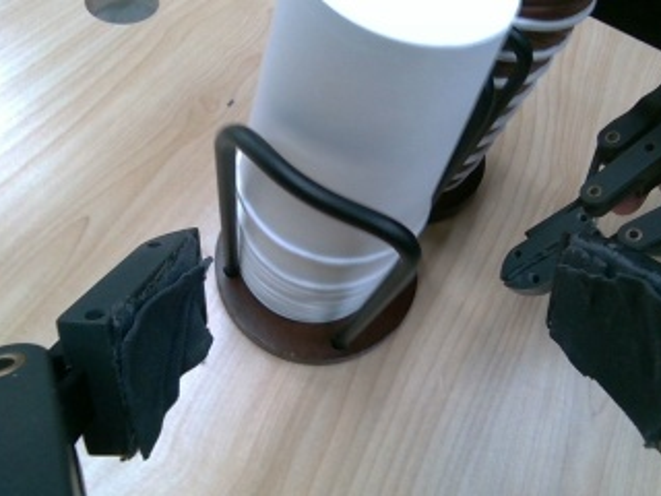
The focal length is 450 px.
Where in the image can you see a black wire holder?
(308, 191)

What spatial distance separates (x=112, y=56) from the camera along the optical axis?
29.4 cm

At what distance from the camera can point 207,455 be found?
198 millimetres

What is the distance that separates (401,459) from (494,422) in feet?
0.173

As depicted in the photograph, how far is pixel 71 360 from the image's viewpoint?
0.066 m

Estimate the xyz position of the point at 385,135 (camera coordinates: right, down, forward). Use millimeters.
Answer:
(14, -29, 116)

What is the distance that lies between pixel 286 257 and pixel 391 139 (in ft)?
0.236

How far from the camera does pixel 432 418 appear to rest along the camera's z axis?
0.220 m

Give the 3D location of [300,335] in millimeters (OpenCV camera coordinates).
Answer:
(-14, 42, 217)

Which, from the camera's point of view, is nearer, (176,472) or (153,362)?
(153,362)

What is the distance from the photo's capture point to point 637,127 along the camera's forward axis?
172 mm

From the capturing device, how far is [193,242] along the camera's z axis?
3.61 inches

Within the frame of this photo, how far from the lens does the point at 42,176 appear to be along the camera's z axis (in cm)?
24.6

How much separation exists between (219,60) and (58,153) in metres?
0.121

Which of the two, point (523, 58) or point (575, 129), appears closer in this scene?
point (523, 58)

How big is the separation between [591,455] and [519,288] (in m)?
0.115

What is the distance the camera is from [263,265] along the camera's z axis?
187 mm

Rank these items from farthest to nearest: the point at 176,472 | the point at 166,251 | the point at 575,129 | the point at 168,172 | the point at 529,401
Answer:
the point at 575,129
the point at 168,172
the point at 529,401
the point at 176,472
the point at 166,251
